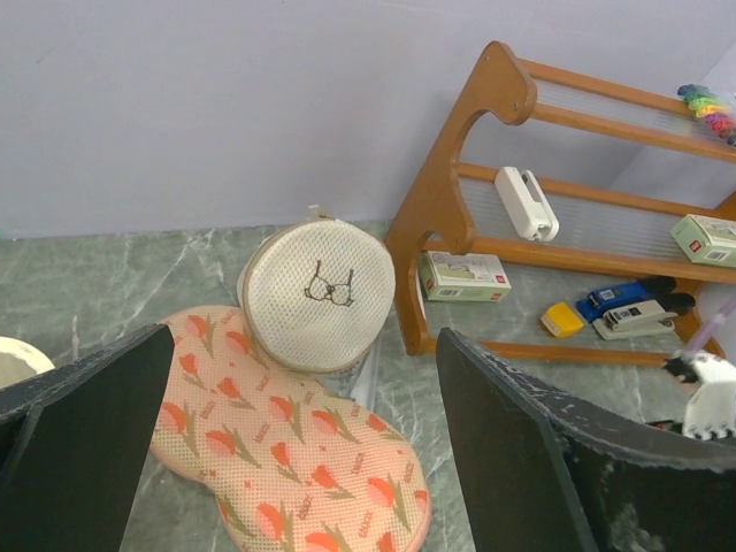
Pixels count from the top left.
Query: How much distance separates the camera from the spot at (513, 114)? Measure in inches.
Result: 18.1in
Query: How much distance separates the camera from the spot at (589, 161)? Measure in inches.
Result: 33.6in
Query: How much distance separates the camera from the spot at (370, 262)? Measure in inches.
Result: 20.3in
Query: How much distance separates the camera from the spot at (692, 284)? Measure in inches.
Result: 31.1in
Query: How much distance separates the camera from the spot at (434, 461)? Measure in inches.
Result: 20.7in
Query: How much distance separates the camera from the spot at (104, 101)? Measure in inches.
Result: 18.6in
